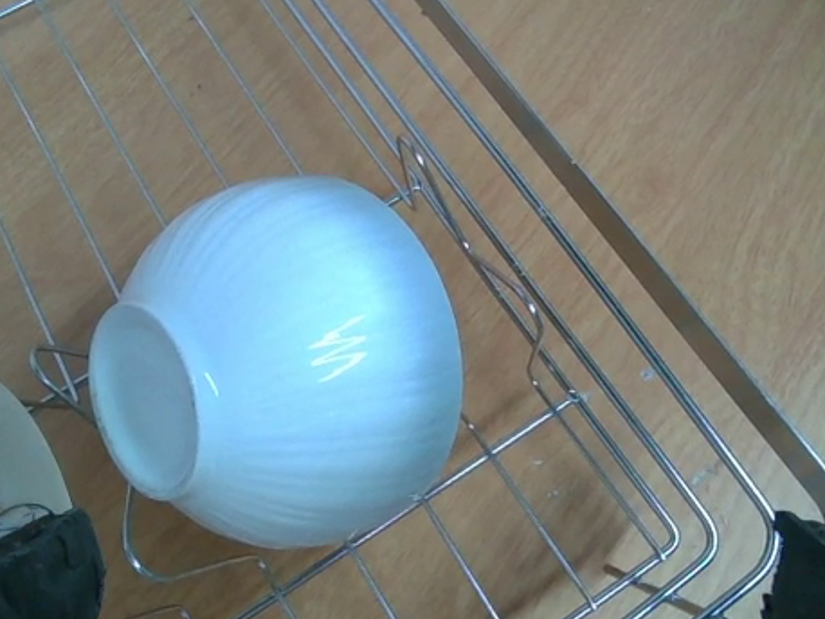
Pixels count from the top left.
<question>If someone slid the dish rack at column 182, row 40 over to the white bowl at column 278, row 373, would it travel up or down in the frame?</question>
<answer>down</answer>
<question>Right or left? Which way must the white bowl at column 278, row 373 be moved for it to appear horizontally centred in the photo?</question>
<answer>right</answer>
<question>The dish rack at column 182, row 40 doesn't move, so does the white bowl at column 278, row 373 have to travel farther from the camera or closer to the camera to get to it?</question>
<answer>farther</answer>
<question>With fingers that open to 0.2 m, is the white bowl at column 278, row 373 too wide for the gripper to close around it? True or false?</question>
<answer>False</answer>
